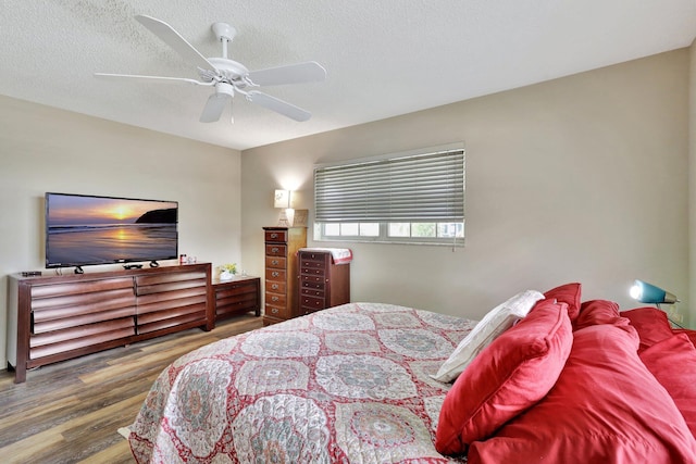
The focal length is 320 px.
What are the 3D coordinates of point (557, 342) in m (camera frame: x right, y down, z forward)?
(0.66, 0.35, 1.02)

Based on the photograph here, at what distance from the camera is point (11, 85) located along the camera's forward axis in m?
2.74

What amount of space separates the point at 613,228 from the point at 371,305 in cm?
191

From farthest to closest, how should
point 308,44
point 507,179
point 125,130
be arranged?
1. point 125,130
2. point 507,179
3. point 308,44

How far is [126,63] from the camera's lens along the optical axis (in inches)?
92.6

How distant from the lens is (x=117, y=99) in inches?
119

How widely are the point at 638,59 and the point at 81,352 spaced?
524cm

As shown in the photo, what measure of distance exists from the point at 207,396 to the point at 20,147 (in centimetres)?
336

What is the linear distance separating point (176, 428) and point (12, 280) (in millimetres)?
2774

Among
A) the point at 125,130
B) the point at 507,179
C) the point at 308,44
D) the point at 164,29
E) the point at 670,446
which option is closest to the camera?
the point at 670,446

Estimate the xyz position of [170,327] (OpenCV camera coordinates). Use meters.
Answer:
(-2.03, 1.09, 3.70)

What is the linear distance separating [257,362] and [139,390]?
169 cm

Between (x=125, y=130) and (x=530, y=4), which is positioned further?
(x=125, y=130)

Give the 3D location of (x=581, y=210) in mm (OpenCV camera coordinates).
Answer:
(1822, -170, 2529)

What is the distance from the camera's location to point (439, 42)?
210cm

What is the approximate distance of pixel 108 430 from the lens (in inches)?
81.0

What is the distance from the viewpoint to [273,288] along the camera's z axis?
13.5 ft

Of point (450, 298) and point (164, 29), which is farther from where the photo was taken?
point (450, 298)

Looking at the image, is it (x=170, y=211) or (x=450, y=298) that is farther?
(x=170, y=211)

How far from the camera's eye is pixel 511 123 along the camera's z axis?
9.27 feet

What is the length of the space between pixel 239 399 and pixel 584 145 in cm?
290

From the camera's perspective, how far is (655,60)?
2.28m

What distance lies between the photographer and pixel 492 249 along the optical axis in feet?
9.59
